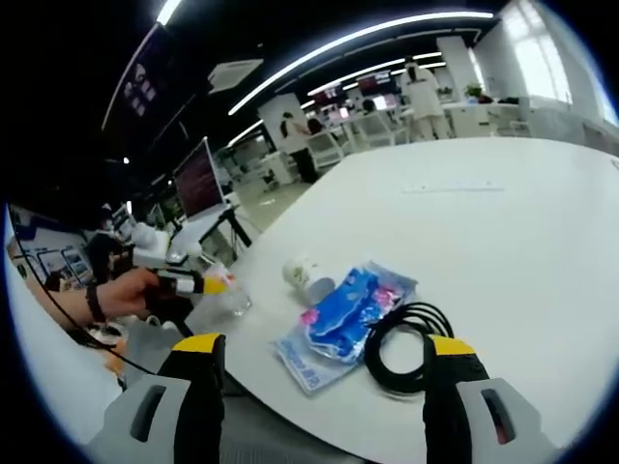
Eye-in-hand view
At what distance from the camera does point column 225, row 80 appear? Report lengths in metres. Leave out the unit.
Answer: 2.17
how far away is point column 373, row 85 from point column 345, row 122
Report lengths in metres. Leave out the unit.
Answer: 0.84
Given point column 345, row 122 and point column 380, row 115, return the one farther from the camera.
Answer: point column 345, row 122
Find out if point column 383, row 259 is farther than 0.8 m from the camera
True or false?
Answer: false
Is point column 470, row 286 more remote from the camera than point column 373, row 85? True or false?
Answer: false
